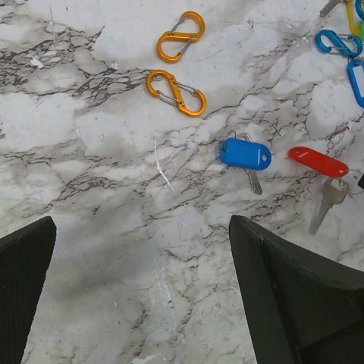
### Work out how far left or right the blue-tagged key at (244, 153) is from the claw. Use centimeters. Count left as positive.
-7.9

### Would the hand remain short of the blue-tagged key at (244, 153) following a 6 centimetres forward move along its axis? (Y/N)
Y

